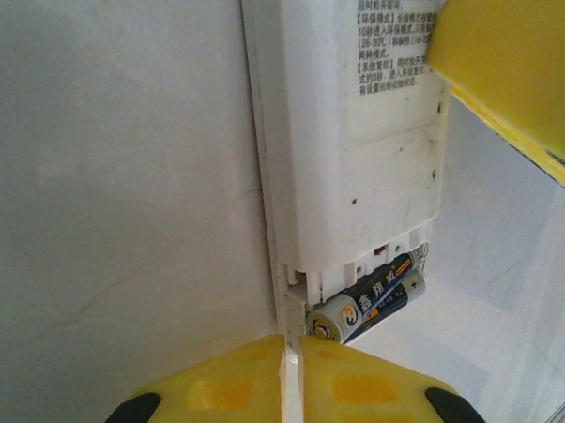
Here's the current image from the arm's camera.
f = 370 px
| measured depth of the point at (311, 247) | 0.080 m |
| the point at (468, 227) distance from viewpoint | 0.160 m |
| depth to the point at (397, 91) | 0.078 m |
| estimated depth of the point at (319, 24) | 0.062 m |
